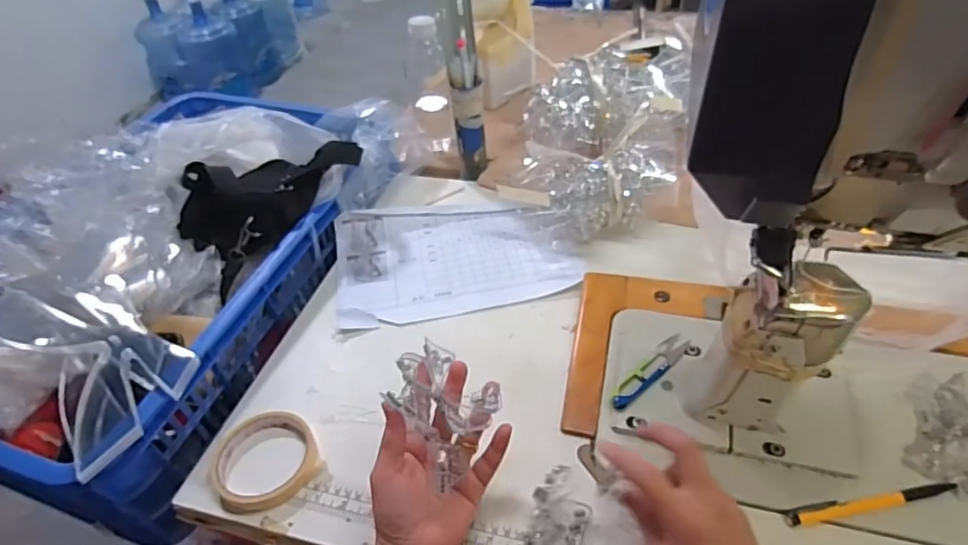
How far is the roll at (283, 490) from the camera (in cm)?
50.7
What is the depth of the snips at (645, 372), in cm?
53.4
